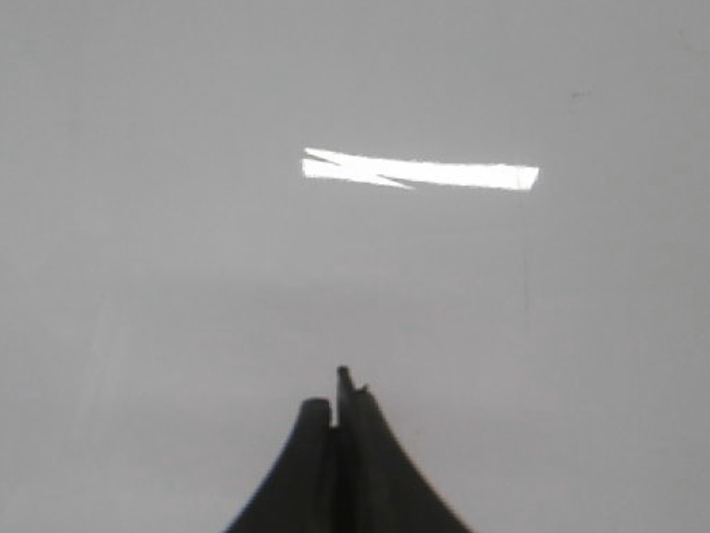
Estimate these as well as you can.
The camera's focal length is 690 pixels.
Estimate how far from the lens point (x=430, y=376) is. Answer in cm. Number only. 31.9
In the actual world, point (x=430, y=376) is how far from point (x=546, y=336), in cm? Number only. 5.5
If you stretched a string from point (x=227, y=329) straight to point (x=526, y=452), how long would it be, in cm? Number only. 14.8
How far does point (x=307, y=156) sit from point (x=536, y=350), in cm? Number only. 14.0
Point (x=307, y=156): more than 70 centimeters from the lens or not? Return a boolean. false
